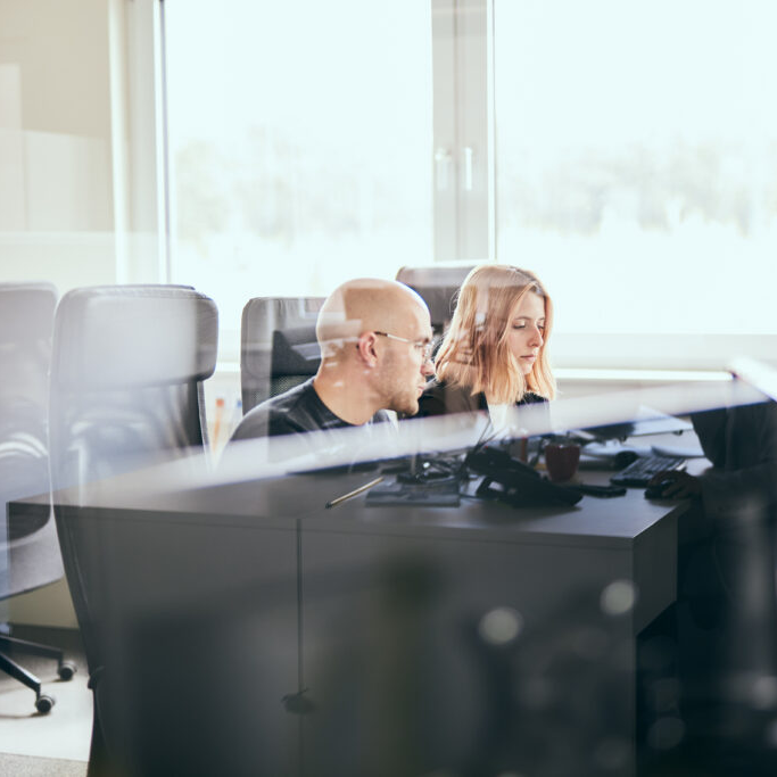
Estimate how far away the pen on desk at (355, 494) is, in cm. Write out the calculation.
Edges: (325, 508), (385, 478)
True size ≈ 11.9 cm
Apparent size = √((385 − 325)² + (508 − 478)²) = 67 px
Focal length ≈ 1030 px
Distance from the camera = focal length × true size / apparent size = 1030 × 11.9 / 67 = 182.9 cm
